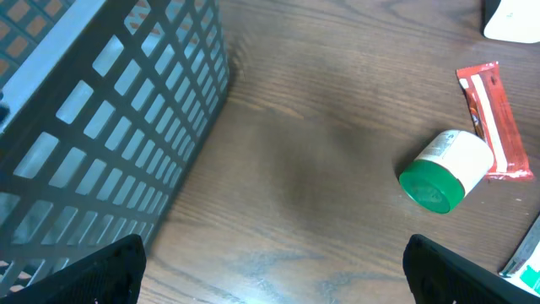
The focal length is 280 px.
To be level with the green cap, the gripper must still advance 183mm.
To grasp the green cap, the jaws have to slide right.
